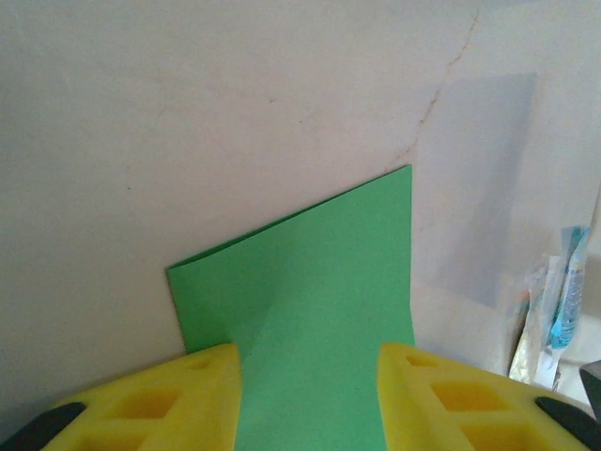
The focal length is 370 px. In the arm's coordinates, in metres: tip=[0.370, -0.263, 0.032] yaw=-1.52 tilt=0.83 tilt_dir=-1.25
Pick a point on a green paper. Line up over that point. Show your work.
Green paper: pixel (307, 291)
Where the gripper would land: (270, 341)
Error right in the image ≈ 0.016 m
Error up in the image ≈ 0.010 m
Image right, in the arm's axes = (cos(yaw), sin(yaw)) = (cos(-1.52), sin(-1.52)) = (0.051, -0.999)
Image up, in the arm's axes = (-sin(yaw), cos(yaw)) = (0.999, 0.051)
Move = error right × image right + error up × image up = 0.016 × (0.051, -0.999) + 0.010 × (0.999, 0.051) = (0.011, -0.015) m
Target = tip + move = (0.370, -0.263) + (0.011, -0.015) = (0.381, -0.278) m
Length of the move = √(0.011² + (-0.015)²) = 0.019 m
Lined up to begin with (within 0.02 m)? 0.019 < 0.02, so yes
